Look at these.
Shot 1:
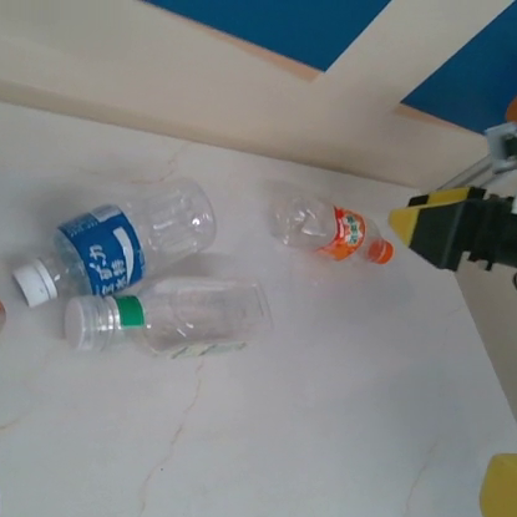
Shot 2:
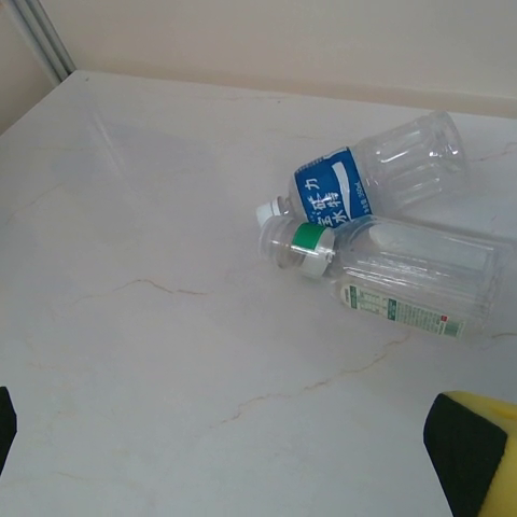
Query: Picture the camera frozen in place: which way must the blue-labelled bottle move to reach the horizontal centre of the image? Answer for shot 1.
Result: Right
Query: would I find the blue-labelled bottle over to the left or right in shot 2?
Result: Right
